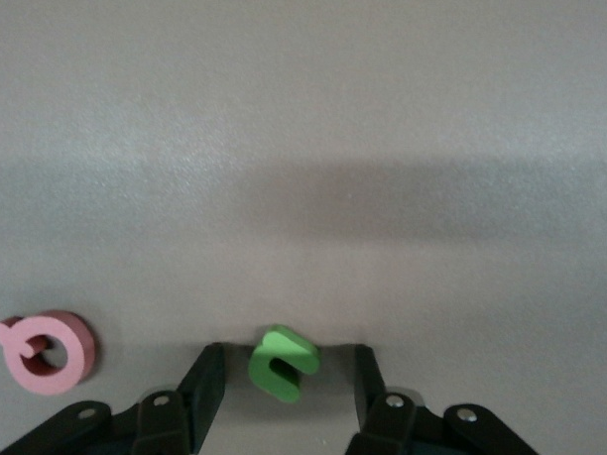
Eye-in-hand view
Relative to the camera, the green letter at (283, 364) sits at a depth of 16 cm.
Along the camera's viewing axis, pixel (598, 311) is 15 cm out.
Pixel (237, 64) lies at roughly 14 cm from the camera.
The green letter at (283, 364) and pixel (277, 406) are 2 cm apart.
In camera coordinates, pixel (295, 106) has a depth of 14 cm.
